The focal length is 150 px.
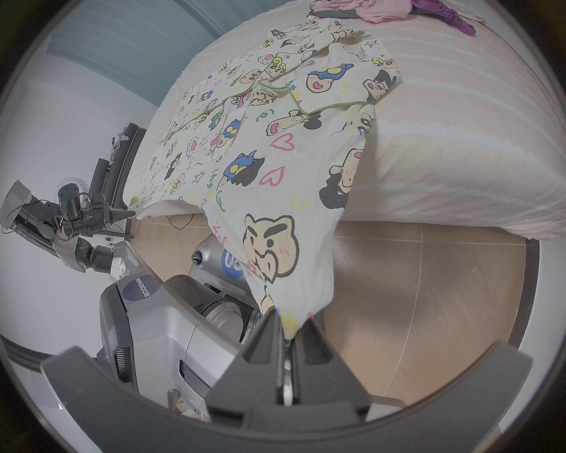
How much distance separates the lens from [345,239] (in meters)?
0.518

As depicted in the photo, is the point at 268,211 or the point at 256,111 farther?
the point at 256,111

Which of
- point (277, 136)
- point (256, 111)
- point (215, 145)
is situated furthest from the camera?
point (215, 145)

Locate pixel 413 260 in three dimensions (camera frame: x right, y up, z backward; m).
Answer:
(0.432, -0.111, -0.401)

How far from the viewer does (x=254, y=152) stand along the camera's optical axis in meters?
0.132

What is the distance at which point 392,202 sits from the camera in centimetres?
17.6

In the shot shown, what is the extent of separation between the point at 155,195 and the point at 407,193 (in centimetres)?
42.8

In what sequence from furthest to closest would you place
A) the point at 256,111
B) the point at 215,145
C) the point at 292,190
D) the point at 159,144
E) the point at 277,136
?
the point at 159,144
the point at 215,145
the point at 256,111
the point at 277,136
the point at 292,190

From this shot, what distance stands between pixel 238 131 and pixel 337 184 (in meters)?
0.145

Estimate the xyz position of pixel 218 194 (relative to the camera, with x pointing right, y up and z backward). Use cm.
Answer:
(-5.9, 2.9, -13.5)

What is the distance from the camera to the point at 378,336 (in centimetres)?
39.5

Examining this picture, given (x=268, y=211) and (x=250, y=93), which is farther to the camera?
(x=250, y=93)

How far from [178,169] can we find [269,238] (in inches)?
9.98

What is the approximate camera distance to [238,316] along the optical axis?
0.292m

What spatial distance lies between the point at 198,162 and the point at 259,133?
0.377ft

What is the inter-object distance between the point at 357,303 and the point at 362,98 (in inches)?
21.47

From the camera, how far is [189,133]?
0.255 m

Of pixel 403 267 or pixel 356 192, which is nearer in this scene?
pixel 356 192

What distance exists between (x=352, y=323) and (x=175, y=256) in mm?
1179

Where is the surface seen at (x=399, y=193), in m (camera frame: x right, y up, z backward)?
(0.144, 0.041, -0.159)

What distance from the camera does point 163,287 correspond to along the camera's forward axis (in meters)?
0.201

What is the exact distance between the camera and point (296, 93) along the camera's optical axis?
13.7 centimetres

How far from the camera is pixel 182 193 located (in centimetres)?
18.6
